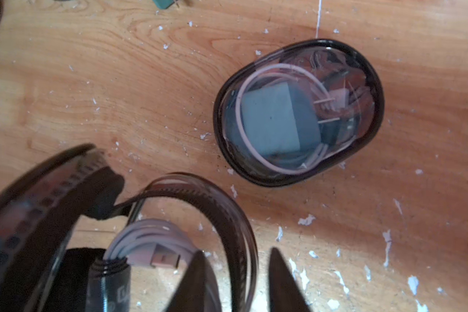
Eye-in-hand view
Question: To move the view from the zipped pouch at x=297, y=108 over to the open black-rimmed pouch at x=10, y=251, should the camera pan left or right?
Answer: left

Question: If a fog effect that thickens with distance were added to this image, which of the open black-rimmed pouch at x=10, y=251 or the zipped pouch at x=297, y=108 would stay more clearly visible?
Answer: the open black-rimmed pouch

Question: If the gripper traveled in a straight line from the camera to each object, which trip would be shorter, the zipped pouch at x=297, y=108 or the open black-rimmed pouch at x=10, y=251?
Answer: the open black-rimmed pouch

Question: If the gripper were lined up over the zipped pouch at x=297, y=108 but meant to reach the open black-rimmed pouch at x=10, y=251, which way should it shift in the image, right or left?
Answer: left

